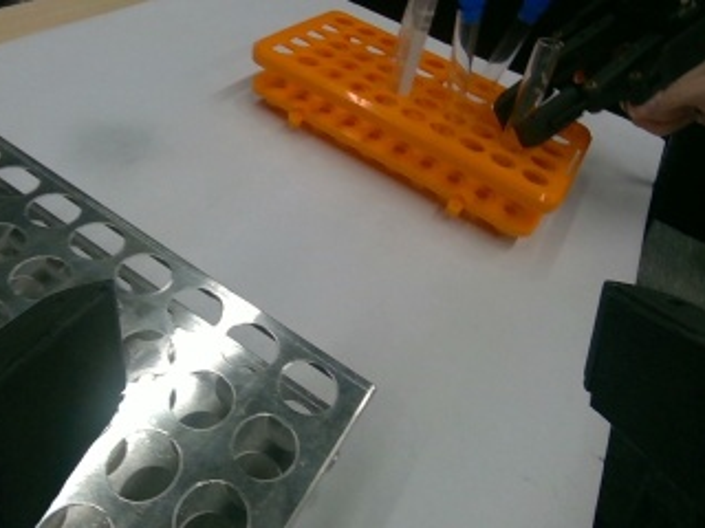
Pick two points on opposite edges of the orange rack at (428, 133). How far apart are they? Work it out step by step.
True size ≈ 24.0 cm
Opposite edges: (256, 43), (565, 194)
Size in pixels = sqrt((565 - 256)^2 + (194 - 43)^2) = 344 px
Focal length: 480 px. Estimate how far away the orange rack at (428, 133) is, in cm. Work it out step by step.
Depth = focal length * true size / size in pixels = 480 * 24.0 / 344 = 33.5 cm
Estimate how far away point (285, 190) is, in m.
0.325
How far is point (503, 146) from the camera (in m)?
0.321
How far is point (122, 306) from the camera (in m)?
0.157
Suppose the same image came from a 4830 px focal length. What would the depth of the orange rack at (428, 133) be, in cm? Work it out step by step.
Depth = focal length * true size / size in pixels = 4830 * 24.0 / 344 = 337.0 cm
